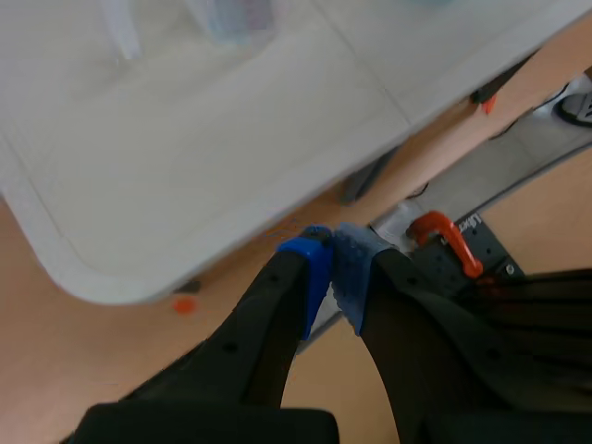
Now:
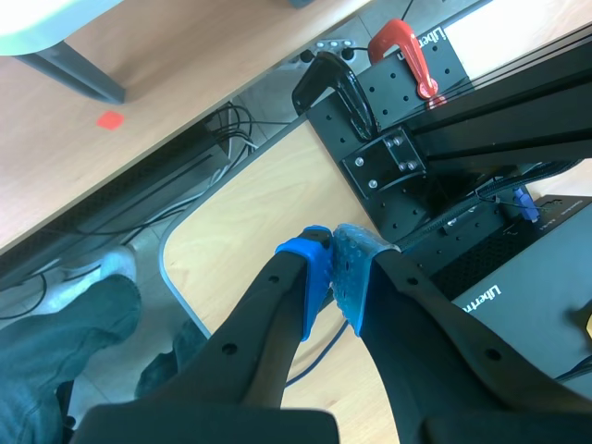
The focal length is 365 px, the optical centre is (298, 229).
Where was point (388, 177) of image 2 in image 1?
hidden
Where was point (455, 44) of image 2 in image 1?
[492, 226]
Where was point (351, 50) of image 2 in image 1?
hidden
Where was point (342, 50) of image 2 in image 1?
hidden
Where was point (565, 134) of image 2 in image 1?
out of view
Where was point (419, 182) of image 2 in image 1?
hidden
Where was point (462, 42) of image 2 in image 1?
[498, 223]
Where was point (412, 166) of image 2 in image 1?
hidden
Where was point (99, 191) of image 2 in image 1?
hidden
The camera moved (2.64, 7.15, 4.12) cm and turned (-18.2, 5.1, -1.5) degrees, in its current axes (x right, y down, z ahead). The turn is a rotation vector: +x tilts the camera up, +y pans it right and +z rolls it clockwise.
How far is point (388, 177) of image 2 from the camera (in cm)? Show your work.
Match in image 1: hidden, so can't triangulate
Estimated depth ≈ 41.4 cm
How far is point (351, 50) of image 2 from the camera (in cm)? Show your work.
Match in image 1: hidden, so can't triangulate
Estimated depth ≈ 107.1 cm
